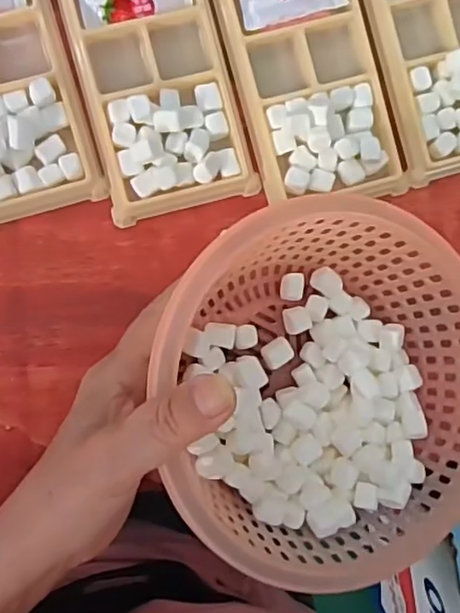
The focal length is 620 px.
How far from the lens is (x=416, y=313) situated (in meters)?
0.329

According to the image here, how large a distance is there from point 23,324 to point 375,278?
18.8 cm

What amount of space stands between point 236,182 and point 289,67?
0.071m

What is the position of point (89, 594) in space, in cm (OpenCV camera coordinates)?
(-8.2, 16.8, 35.7)

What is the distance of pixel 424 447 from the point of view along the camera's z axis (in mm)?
324

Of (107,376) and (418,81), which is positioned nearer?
(107,376)

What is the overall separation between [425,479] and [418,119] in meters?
0.192

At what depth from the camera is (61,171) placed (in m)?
0.323

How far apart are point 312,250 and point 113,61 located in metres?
0.146

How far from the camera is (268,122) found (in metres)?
0.333

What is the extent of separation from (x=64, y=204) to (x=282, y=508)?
192mm

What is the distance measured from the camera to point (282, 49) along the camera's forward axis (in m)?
0.339

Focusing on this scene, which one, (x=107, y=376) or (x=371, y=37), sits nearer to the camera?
(x=107, y=376)

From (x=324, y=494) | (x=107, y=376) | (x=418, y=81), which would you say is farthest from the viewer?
(x=418, y=81)

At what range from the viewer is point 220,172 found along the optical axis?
1.088ft

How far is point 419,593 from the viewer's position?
782 mm

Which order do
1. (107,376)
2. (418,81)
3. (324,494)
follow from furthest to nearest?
(418,81) → (324,494) → (107,376)

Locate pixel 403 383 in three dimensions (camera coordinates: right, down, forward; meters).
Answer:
(0.092, 0.041, 0.330)

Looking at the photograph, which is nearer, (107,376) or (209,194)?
(107,376)

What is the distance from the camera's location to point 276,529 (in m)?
0.296

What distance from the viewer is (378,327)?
0.339 m

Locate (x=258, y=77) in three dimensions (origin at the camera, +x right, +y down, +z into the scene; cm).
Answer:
(1.5, -12.5, 34.0)

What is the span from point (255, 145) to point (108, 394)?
0.161 meters
